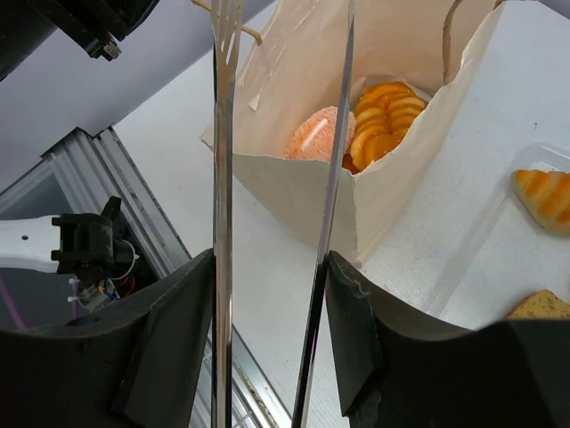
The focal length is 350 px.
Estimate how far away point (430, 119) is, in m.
0.25
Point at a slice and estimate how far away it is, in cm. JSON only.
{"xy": [543, 305], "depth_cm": 41.5}
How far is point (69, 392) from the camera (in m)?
0.05
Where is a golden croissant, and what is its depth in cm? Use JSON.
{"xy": [543, 192], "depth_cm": 43.3}
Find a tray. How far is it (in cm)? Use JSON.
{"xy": [509, 259], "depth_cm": 46.2}
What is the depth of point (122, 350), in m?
0.06
